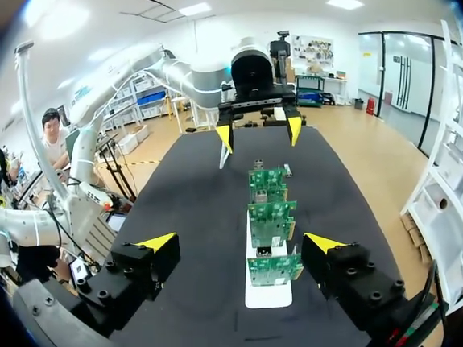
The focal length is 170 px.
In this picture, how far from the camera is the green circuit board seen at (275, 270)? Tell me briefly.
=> Somewhere near 18.2 cm.
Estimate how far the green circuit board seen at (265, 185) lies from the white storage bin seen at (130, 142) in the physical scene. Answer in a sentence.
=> The distance is about 306.9 cm.
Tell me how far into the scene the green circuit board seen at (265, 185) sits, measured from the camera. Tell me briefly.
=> Roughly 29.6 cm from the viewpoint.
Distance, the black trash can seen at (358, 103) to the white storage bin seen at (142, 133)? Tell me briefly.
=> Just about 508.1 cm.
